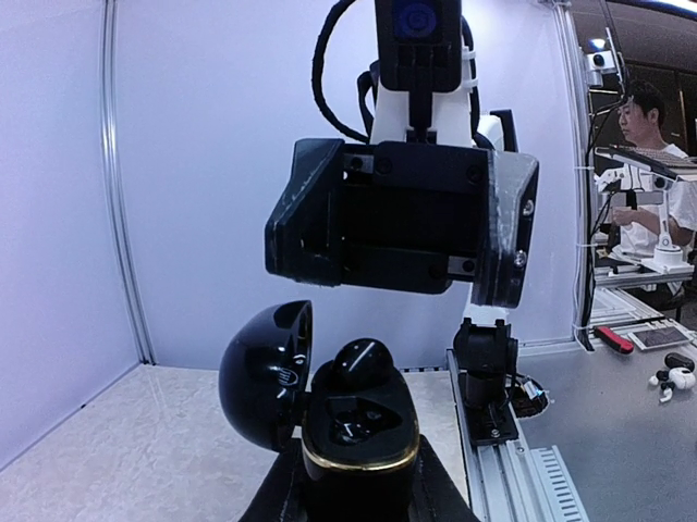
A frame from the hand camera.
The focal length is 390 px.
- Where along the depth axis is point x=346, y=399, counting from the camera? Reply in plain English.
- The depth is 7.8 centimetres.
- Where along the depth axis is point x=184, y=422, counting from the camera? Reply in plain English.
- The depth is 57.9 centimetres.
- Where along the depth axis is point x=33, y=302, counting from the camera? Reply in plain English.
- The depth is 55.5 centimetres.
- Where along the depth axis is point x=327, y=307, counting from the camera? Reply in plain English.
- The depth is 78.7 centimetres.
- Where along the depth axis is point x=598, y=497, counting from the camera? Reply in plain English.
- The depth is 31.8 centimetres.
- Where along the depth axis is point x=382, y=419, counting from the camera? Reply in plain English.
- The depth is 7.3 centimetres.
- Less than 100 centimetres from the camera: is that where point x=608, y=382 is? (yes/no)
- yes
